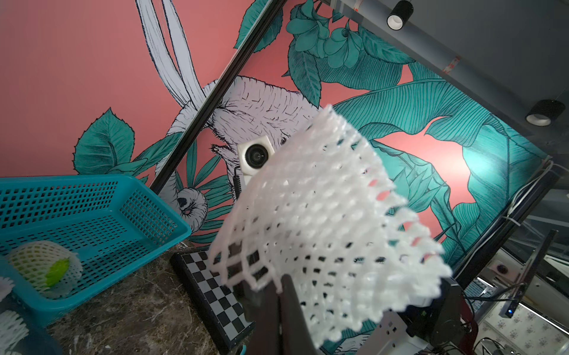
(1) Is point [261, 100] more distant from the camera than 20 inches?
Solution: yep
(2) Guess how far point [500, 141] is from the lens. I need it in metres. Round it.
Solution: 0.63 metres from the camera.
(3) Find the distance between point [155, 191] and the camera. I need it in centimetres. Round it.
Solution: 79 centimetres from the camera.
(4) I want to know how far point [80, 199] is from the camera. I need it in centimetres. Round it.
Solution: About 49 centimetres from the camera.
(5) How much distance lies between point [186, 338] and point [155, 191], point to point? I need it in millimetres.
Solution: Straight line: 529 millimetres.
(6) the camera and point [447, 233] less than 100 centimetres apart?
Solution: yep
